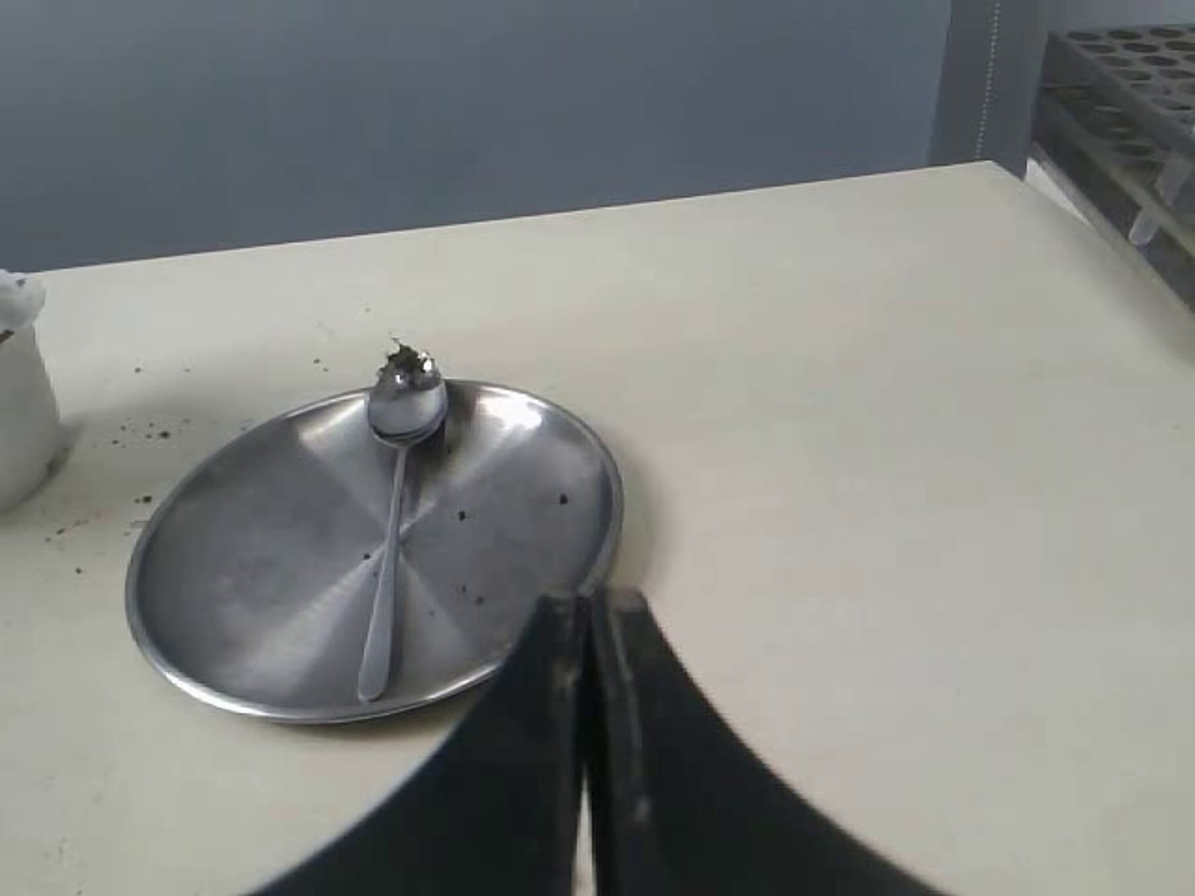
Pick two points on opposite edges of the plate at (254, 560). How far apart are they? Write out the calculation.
True span ~ 20.4 cm
Edges: (127, 614), (621, 490)
Apparent span = sqrt((621 - 127)**2 + (614 - 490)**2) = 509 px
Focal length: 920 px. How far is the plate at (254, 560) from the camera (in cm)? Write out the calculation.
Distance from the camera = focal length * true span / apparent span = 920 * 20.4 / 509 = 36.9 cm
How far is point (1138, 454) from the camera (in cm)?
41.9
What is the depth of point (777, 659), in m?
0.343
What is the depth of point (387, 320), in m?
0.584
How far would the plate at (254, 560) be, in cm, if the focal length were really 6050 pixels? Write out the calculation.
Distance from the camera = focal length * true span / apparent span = 6050 * 20.4 / 509 = 242.5 cm
